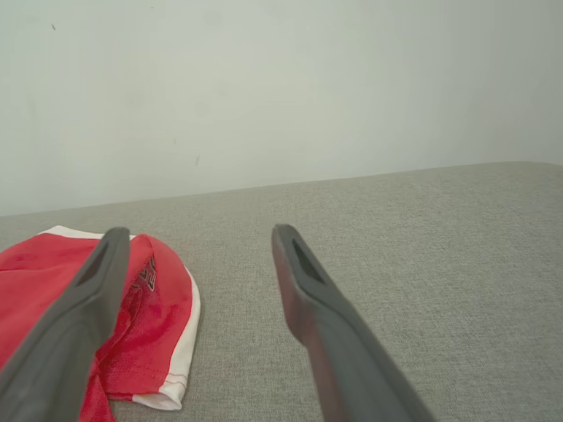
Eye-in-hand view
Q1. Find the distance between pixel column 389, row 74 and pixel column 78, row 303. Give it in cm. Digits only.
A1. 58.8

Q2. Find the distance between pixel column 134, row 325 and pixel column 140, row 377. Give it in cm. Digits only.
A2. 3.3

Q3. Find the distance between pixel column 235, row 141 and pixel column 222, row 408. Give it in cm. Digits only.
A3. 47.2

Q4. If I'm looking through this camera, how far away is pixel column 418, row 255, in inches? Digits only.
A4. 12.1

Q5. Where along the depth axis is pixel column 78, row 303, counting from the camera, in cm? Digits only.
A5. 7.4

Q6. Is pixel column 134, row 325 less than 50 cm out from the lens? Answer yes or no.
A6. yes

